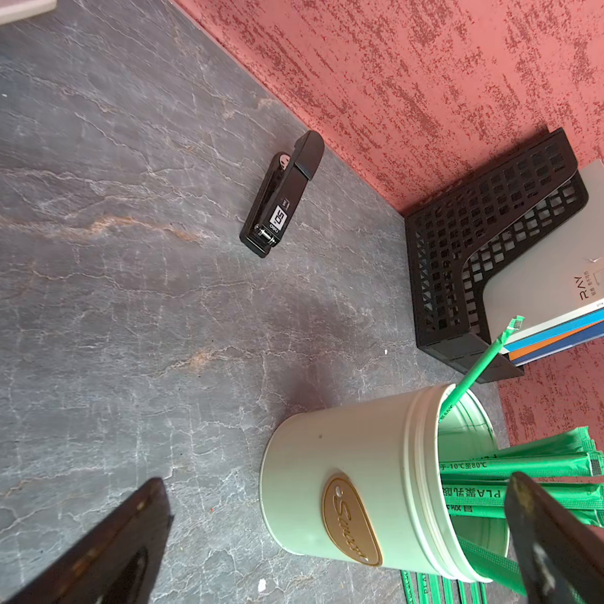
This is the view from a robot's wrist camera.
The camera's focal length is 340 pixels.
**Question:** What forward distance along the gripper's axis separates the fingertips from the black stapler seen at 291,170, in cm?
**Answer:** 30.8 cm

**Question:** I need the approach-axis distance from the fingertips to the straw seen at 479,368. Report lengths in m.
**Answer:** 0.116 m

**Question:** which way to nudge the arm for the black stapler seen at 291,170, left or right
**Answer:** left

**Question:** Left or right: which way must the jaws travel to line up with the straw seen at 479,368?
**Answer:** right

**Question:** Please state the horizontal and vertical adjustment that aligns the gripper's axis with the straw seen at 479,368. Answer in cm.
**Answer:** 9.3 cm right; 4.9 cm down

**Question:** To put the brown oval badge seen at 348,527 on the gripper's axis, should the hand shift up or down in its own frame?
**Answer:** down

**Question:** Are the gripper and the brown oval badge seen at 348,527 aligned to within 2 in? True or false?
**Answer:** false

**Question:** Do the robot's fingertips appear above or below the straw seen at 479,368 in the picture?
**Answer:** below

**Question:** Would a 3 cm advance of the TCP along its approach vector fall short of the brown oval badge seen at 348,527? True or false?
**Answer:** true

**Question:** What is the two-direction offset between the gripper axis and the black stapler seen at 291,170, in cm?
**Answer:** 4.6 cm left; 4.1 cm up

